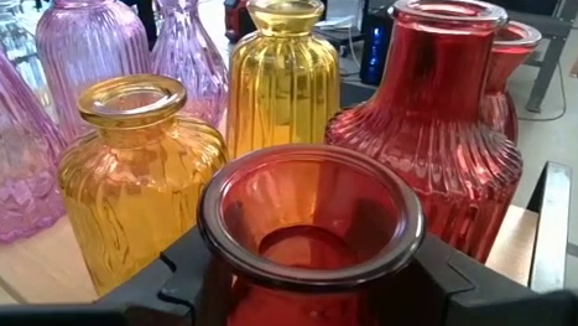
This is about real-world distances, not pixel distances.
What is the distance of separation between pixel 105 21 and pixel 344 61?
3.050 meters

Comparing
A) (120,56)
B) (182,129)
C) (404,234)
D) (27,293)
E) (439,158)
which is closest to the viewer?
(404,234)

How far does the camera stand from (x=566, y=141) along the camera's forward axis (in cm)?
236.8

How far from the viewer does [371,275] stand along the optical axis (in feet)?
0.218

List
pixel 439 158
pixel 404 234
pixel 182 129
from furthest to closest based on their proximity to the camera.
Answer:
1. pixel 182 129
2. pixel 439 158
3. pixel 404 234

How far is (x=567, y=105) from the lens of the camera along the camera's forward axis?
2.763 metres

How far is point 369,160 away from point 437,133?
0.042 m

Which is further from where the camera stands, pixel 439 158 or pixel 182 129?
pixel 182 129

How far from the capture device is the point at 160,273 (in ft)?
0.219

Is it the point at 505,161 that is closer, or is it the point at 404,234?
the point at 404,234

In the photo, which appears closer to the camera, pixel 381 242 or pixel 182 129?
pixel 381 242

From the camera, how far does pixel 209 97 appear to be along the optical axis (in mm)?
265

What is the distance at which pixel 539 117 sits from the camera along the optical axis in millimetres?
2620

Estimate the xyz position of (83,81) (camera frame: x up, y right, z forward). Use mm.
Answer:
(46, -115, 215)

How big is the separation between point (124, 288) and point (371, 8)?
319.0cm

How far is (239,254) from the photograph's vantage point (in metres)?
0.068

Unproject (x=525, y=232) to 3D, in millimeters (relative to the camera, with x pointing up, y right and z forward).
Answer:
(-37, 126, 225)

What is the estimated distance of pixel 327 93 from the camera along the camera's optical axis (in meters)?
0.190

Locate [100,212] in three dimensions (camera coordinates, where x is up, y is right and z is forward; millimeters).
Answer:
(-16, -62, 129)

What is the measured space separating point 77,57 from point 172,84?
0.107 meters

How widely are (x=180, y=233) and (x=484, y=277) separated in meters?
0.101

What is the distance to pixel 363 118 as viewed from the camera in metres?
0.132

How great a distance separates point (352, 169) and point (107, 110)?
0.080 m
